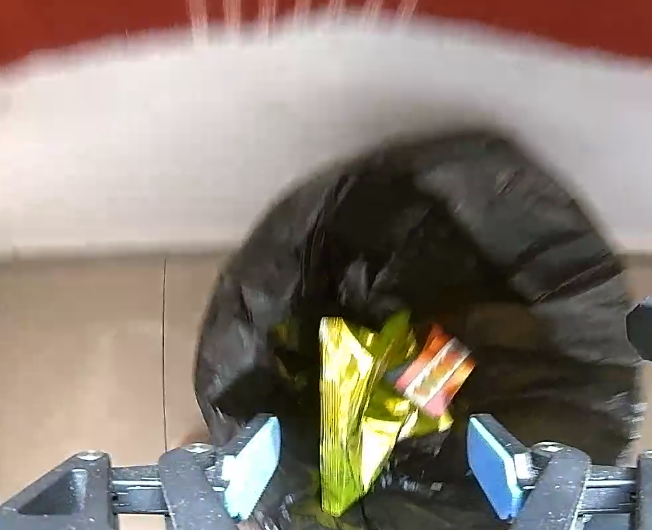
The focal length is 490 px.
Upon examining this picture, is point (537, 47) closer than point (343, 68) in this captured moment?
Yes

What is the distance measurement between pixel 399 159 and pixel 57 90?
231mm

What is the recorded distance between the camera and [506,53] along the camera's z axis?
0.261 metres

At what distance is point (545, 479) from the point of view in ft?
0.261

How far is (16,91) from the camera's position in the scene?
0.271 meters

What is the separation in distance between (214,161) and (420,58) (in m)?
0.198

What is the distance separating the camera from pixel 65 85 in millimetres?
276

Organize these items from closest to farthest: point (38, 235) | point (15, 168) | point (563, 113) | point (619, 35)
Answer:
point (619, 35), point (563, 113), point (15, 168), point (38, 235)

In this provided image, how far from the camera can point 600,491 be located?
0.079 meters

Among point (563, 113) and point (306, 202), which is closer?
point (306, 202)

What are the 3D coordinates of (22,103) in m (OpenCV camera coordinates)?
(-0.216, -0.117, 0.284)

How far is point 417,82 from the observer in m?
0.297

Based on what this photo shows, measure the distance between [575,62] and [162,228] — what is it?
0.455 metres

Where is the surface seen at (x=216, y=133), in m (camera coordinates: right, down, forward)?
(-0.083, -0.099, 0.355)

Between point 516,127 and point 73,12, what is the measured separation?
30.6cm

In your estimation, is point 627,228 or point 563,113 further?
point 627,228

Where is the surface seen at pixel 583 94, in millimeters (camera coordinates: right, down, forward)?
(175, -123, 294)

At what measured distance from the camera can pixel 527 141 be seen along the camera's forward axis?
363 millimetres

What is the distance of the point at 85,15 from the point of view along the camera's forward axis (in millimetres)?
152

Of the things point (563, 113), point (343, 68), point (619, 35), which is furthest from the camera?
point (563, 113)

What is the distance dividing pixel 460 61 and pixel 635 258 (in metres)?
0.587

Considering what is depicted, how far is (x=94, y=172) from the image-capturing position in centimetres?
39.9

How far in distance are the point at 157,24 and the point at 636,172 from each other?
1.410 ft
